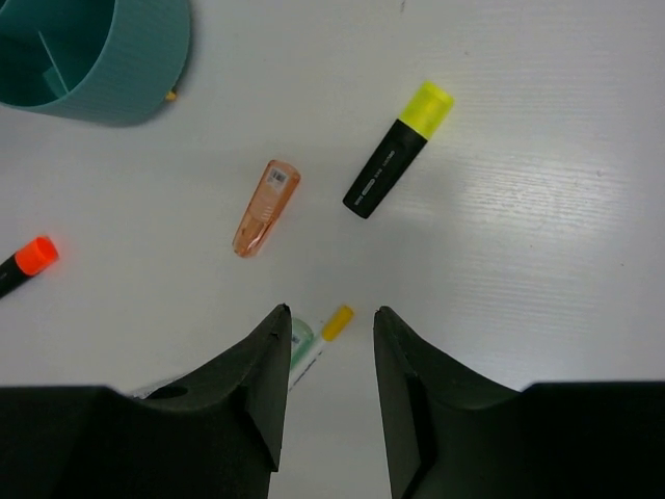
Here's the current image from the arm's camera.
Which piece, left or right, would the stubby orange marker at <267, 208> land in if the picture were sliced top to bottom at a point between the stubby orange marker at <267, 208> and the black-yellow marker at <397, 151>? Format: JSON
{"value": "left"}
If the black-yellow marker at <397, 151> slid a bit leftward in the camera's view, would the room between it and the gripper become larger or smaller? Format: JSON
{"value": "smaller"}
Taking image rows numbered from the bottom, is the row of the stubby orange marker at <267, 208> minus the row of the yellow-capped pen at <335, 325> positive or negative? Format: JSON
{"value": "positive"}
